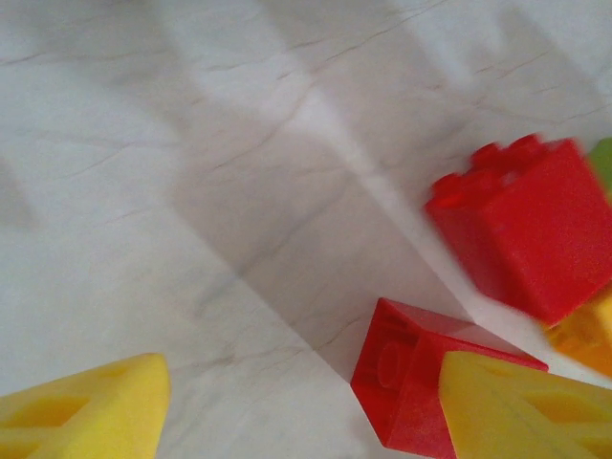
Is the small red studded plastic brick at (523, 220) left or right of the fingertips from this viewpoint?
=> right
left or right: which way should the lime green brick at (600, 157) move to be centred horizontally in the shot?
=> left
